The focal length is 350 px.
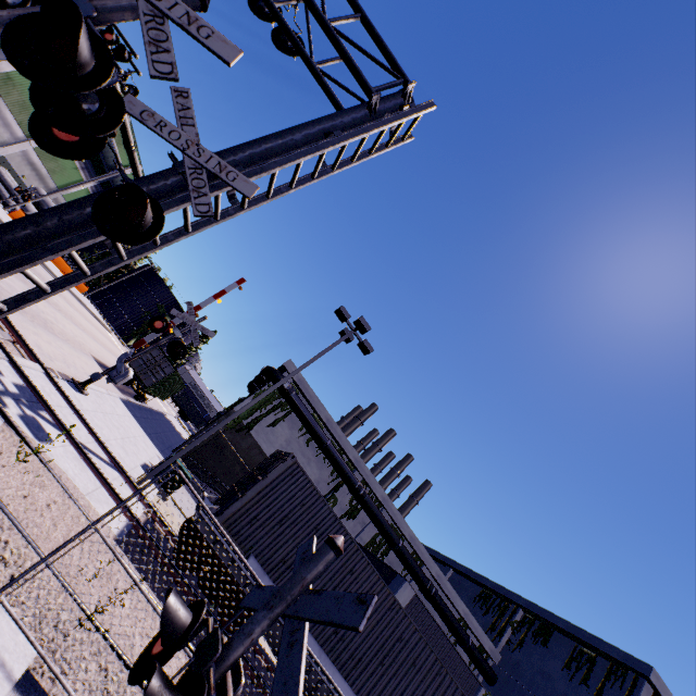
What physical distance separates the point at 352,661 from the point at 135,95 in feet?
74.3

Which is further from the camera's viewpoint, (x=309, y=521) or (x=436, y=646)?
(x=436, y=646)

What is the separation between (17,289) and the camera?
15.8m

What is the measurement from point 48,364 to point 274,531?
10047 mm

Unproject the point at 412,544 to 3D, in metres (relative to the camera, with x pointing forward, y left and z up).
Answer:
(28.78, -5.35, -16.23)

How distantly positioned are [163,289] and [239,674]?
77.1 meters

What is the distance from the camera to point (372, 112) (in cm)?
616

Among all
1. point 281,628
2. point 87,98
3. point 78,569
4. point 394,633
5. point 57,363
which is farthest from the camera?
point 57,363

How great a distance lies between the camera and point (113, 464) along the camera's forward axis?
10.5 m

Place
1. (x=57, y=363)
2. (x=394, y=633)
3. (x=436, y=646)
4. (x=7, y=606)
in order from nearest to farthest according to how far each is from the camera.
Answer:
(x=7, y=606), (x=394, y=633), (x=57, y=363), (x=436, y=646)

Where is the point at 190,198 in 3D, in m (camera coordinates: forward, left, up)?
(4.29, 1.94, 1.84)

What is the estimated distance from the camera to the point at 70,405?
10.4m

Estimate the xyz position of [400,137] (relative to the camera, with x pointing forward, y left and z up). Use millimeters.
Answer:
(7133, -1081, 4313)

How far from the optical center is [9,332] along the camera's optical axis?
998cm

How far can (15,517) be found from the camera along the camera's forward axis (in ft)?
15.6

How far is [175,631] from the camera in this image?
176cm

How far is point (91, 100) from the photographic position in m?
3.36

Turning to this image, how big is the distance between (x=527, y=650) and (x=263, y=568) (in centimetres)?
3233

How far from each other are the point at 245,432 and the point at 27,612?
2340 centimetres

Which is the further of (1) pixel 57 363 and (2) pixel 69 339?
(2) pixel 69 339

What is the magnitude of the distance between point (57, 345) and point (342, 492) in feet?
69.6

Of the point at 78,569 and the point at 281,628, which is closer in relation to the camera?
the point at 78,569

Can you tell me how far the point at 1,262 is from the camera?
3.59 m
